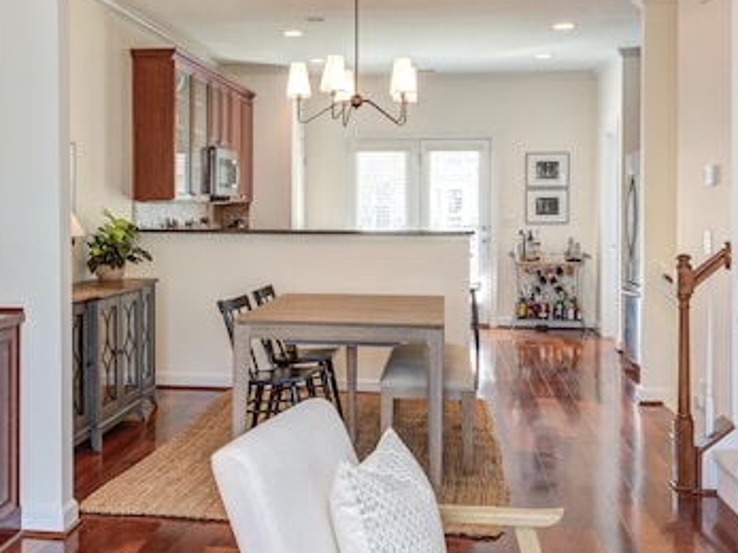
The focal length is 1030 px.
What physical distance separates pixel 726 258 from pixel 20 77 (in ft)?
10.5

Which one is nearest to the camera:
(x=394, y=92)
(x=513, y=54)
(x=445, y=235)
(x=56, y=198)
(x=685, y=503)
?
(x=56, y=198)

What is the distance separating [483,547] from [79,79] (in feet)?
12.4

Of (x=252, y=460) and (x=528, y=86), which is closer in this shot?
(x=252, y=460)

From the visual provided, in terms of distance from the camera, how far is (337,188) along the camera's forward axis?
1122 centimetres

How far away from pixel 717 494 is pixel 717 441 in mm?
241

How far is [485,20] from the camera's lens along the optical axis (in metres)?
7.75

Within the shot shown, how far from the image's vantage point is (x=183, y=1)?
6.83 metres

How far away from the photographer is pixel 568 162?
11.1 m

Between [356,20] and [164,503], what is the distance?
3.81m

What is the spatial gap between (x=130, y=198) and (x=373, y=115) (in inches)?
185

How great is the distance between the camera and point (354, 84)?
288 inches

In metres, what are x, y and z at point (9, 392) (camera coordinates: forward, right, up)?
(3.82, -1.36, -0.44)

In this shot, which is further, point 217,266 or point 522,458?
point 217,266

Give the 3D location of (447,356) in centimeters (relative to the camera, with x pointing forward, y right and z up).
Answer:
(551, 41, -42)

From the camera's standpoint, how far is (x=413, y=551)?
2.21m

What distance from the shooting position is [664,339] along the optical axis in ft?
22.6

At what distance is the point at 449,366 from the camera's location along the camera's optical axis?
526 cm

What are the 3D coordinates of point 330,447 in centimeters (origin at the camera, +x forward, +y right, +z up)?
(245, -9, -40)

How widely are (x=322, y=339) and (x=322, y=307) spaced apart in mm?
543

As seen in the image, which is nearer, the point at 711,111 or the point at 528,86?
the point at 711,111

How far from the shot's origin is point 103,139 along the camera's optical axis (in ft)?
21.4

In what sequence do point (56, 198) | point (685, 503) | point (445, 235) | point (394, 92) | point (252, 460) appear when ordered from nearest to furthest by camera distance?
point (252, 460)
point (56, 198)
point (685, 503)
point (394, 92)
point (445, 235)
